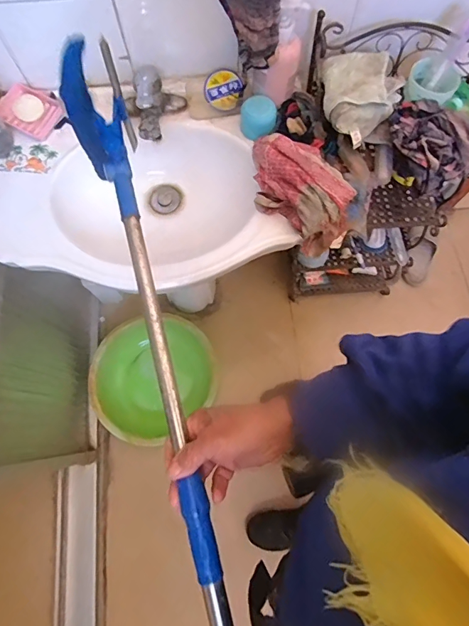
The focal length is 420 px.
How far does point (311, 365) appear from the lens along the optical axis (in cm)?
141.7

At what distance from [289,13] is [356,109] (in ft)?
0.614

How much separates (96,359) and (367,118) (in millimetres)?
948

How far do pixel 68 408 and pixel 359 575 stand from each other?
104.3 cm

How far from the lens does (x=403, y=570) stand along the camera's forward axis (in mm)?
221

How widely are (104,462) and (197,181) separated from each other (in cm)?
84.6

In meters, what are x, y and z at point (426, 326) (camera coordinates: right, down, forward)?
(0.623, 0.035, 1.390)

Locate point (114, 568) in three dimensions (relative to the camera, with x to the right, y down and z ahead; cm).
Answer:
(-32.4, 67.7, 122.4)

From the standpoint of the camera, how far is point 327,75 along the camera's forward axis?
2.232 ft

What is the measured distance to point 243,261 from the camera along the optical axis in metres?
0.708

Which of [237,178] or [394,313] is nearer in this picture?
[237,178]

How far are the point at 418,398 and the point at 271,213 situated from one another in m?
0.431

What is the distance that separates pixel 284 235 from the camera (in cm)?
70.8

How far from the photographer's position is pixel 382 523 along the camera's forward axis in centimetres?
24.3

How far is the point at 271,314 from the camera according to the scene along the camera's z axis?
1.397 meters

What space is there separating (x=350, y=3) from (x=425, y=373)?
2.065ft

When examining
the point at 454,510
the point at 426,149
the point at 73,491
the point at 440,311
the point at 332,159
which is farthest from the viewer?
the point at 440,311

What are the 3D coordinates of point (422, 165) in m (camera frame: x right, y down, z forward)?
(0.309, -0.244, 0.671)

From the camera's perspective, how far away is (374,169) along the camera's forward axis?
28.83 inches

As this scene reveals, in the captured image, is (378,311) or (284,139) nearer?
(284,139)

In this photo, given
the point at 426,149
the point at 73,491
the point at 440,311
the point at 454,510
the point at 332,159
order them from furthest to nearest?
the point at 440,311 → the point at 73,491 → the point at 332,159 → the point at 426,149 → the point at 454,510

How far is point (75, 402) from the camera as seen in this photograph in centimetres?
120.5

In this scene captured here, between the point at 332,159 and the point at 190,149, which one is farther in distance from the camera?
the point at 190,149
